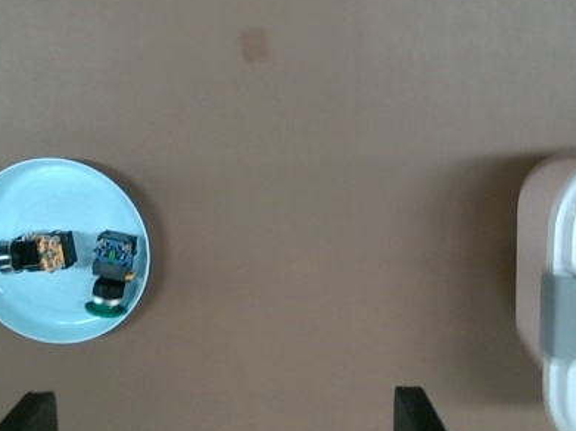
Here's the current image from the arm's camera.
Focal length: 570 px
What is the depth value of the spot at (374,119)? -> Roughly 21.1 inches from the viewpoint.
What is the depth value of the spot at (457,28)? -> Roughly 20.4 inches from the viewpoint.
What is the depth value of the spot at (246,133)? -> Roughly 21.2 inches from the viewpoint.
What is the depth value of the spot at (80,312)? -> Roughly 22.5 inches from the viewpoint.
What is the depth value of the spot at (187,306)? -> Roughly 22.6 inches from the viewpoint.
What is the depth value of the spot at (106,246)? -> Roughly 21.0 inches from the viewpoint.
